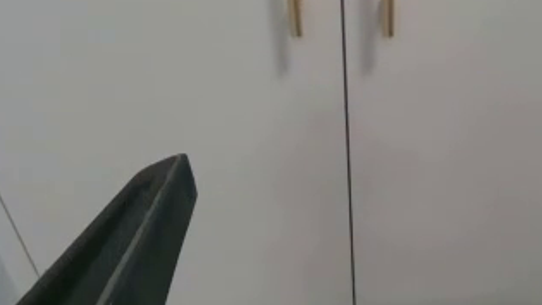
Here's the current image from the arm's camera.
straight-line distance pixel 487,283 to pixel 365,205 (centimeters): 18.7
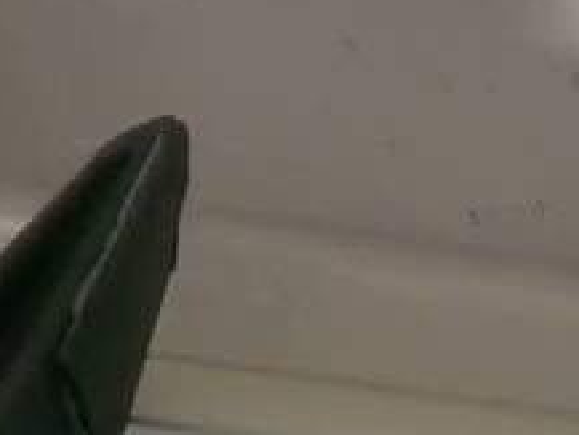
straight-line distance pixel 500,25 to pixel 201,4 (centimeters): 9.4
